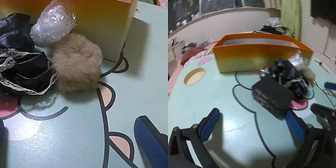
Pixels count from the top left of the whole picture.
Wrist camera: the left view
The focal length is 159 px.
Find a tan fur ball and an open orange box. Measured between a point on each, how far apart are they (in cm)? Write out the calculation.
Tan fur ball: at (78, 64), depth ≈ 12.5 cm
Open orange box: at (101, 16), depth ≈ 13.3 cm
Difference in the image plane ≈ 4.9 cm
Depth difference = 13.3 − 12.5 = 0.8 cm
Total distance = √(difference in the image plane² + depth difference²) = √(4.9² + 0.8²) = 5.0 cm
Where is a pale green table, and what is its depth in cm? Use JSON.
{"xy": [159, 83], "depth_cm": 14.4}
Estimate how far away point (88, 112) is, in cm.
12.6
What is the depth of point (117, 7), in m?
0.120
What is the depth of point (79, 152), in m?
0.103
